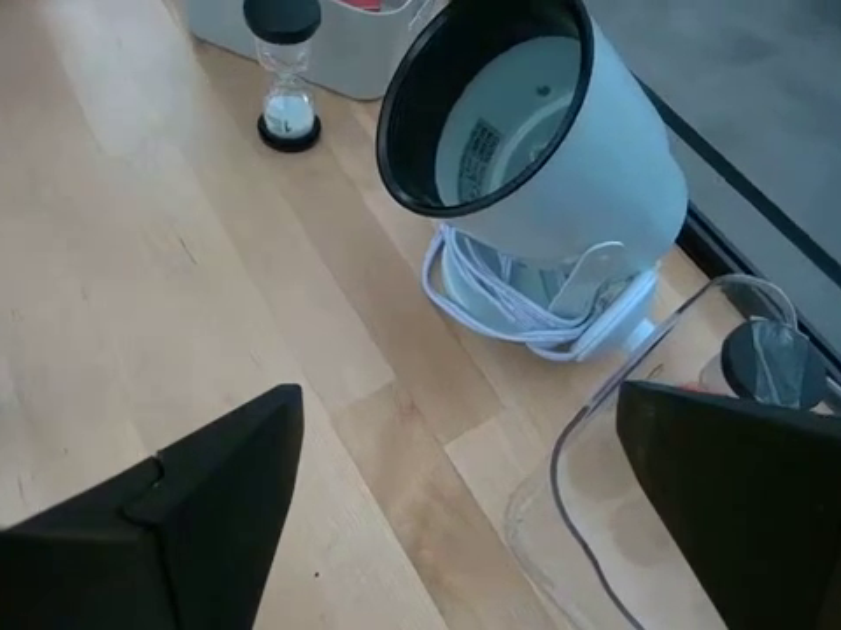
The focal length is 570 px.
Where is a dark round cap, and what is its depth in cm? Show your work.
Position in the image: (773, 366)
Opposite edges: (721, 353), (824, 371)
Size in pixels = sqrt((824 - 721)^2 + (371 - 353)^2) = 105 px
True size ≈ 4.6 cm
Depth = focal length * true size / size in pixels = 570 * 4.6 / 105 = 25.0 cm
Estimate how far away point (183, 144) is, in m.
0.41
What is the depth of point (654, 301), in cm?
39.9
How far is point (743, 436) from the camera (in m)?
0.07
